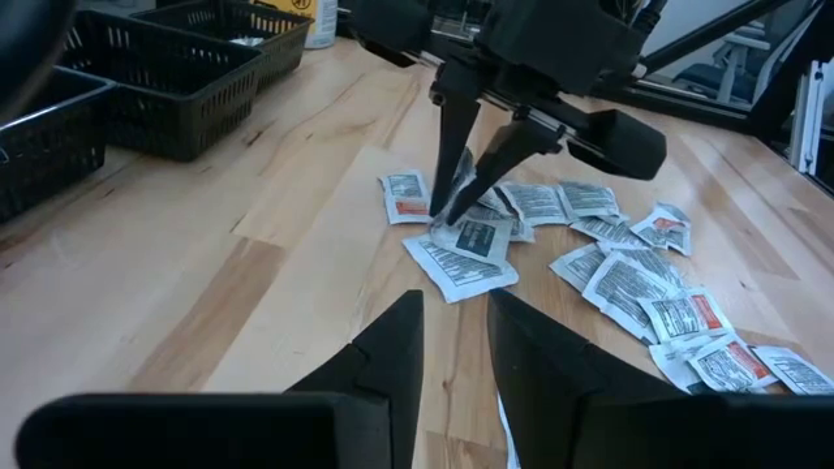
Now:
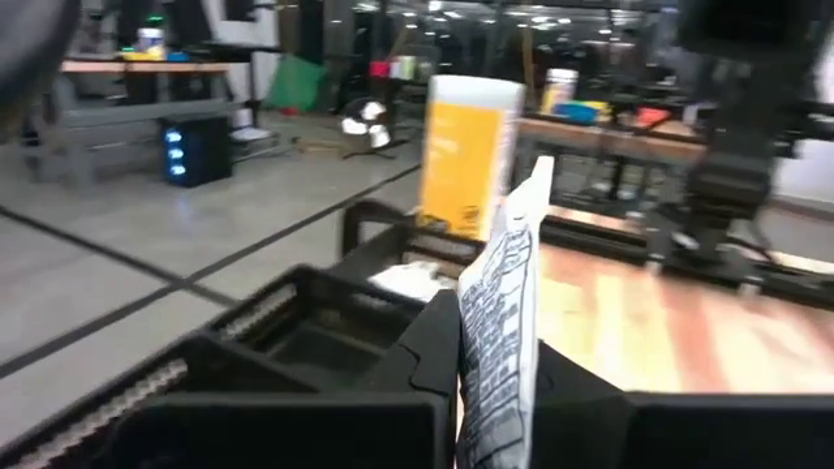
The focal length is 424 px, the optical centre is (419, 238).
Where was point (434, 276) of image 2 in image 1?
[260, 46]
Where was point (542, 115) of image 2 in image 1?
out of view
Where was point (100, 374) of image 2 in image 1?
out of view
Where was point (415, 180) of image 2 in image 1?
hidden
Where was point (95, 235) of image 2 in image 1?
out of view
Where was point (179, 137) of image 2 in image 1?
out of view
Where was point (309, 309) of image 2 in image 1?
[107, 64]
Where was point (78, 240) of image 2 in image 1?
out of view
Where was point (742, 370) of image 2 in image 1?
hidden
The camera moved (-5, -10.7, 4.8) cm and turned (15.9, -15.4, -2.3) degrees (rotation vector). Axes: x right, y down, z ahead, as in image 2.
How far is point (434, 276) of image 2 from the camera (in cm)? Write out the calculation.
Same point in image 1: (260, 46)
Lens distortion: small
With the camera's turn undone = (260, 46) rotated by (-15.9, 15.4, 2.3) degrees = (393, 179)
Shift in y = 179 − 276 = -97 px
Pixels from centre = 179 − 238 = -59 px
Depth = (focal length × move down − pixels from centre × move ahead) ÷ shift = (424 × (-10.7) − (-59) × 4.8) ÷ (-97) = (-4536.8 − (-283.2)) ÷ (-97) = -4253.6 ÷ (-97) = 43.9 cm
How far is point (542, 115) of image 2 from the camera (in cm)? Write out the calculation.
Same point in image 1: out of view, so can't triangulate
Estimated depth ≈ 191.7 cm
